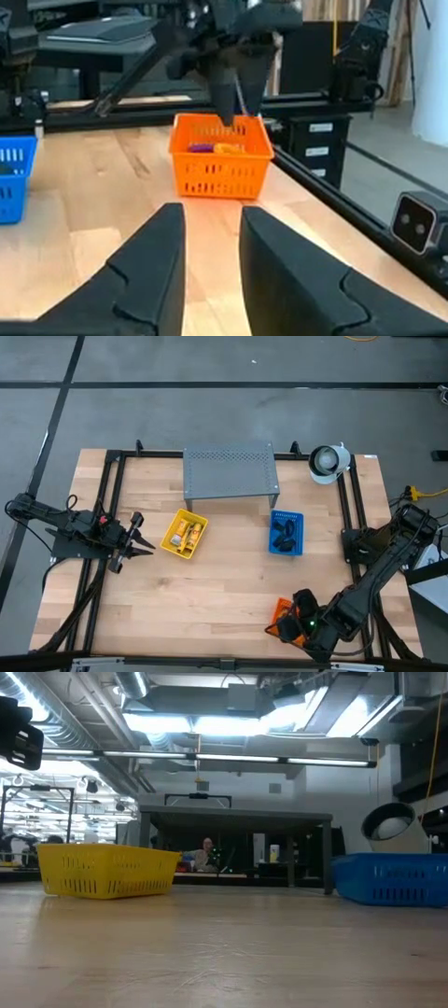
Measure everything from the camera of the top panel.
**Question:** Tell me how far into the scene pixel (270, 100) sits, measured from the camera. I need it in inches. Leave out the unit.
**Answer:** 34

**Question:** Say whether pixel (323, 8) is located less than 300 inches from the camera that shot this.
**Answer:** yep

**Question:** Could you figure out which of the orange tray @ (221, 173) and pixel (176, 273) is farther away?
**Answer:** orange tray @ (221, 173)

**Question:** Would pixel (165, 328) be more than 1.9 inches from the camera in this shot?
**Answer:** yep

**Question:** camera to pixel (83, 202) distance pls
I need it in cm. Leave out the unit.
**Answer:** 51

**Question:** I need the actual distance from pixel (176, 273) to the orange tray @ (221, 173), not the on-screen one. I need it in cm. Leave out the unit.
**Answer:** 46

